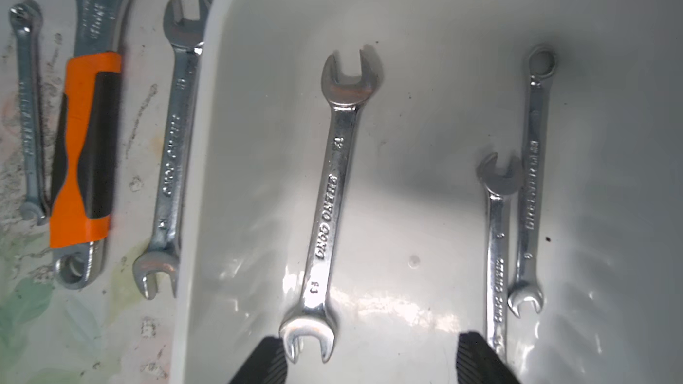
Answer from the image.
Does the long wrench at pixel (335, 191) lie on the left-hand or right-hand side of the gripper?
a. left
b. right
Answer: a. left
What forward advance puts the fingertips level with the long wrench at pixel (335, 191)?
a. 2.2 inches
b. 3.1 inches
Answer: b. 3.1 inches
